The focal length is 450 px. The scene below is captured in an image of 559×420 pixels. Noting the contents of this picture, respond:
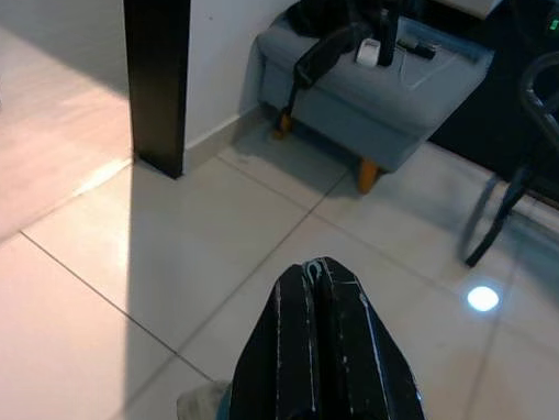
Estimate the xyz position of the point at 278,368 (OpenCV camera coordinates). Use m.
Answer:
(0.000, 0.025, 0.068)

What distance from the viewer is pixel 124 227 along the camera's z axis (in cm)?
98.1

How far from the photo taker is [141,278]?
910mm

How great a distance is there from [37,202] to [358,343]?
104.8 cm

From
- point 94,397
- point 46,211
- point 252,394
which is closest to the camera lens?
point 252,394

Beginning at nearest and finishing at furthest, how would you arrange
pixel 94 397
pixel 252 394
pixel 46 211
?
pixel 252 394, pixel 94 397, pixel 46 211

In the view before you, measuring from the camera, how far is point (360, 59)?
104.1 cm

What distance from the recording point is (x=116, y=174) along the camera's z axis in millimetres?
1087

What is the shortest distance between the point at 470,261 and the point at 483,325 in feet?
0.573

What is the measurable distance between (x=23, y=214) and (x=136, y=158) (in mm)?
306

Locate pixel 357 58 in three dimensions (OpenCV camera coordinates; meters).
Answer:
(0.181, -0.353, 1.042)

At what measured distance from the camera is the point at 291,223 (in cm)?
111.1

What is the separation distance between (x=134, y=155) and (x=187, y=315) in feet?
1.568

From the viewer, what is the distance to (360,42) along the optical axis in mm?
1078

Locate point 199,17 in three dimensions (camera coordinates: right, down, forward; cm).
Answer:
(-16.4, -39.1, 90.3)

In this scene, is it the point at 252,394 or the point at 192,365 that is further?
the point at 192,365

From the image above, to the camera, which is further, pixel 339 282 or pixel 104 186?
pixel 104 186

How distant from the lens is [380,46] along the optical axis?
42.98 inches

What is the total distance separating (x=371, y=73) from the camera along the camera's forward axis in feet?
3.376

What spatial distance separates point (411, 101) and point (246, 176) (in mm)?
462

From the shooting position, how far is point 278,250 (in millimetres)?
1041

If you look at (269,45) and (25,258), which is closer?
(25,258)

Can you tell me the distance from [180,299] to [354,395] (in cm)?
87.5
